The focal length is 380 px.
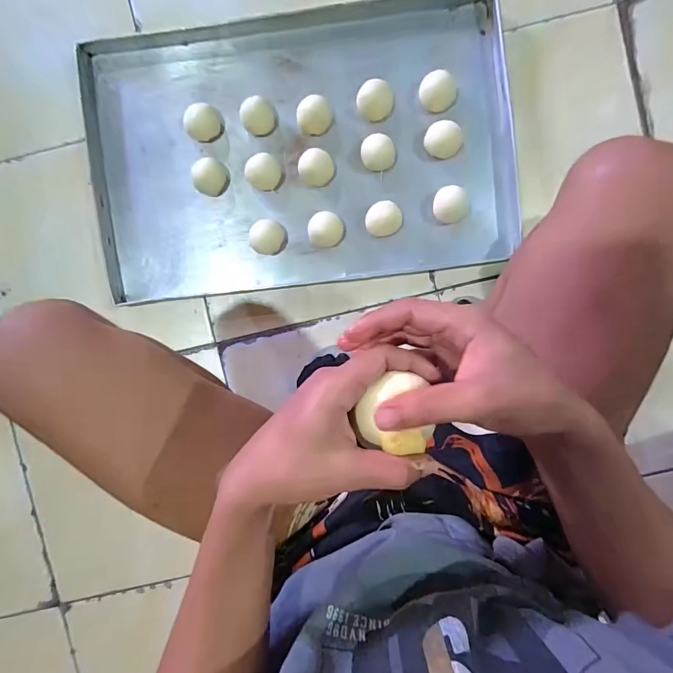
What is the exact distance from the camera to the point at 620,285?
0.863ft

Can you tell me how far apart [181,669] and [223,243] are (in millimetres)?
586

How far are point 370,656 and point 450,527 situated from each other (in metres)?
0.133

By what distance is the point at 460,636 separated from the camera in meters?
0.241

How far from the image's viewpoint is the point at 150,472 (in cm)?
31.7

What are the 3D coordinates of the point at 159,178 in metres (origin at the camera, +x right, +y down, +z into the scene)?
(-0.320, -0.286, 0.684)

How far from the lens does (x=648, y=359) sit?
0.293 meters

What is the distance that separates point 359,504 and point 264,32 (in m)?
0.790

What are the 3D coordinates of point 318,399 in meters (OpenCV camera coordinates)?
(-0.010, 0.037, 0.219)

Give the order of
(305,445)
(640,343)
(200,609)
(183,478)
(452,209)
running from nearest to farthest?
(305,445) < (200,609) < (640,343) < (183,478) < (452,209)

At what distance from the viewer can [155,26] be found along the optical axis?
2.218 ft

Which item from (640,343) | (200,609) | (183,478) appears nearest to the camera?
(200,609)

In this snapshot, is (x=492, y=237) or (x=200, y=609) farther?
(x=492, y=237)

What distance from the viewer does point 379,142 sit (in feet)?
2.060

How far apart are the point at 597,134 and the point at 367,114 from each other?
0.395m

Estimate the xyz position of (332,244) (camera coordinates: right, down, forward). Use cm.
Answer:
(-0.7, -16.1, 66.0)

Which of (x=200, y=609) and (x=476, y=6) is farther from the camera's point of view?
(x=476, y=6)

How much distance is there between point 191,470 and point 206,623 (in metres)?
0.153

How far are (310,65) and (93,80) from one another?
378 mm

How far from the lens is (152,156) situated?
2.219ft

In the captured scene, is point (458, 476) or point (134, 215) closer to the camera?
point (458, 476)

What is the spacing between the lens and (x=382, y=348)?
0.235 meters

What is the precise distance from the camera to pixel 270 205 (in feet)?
2.186
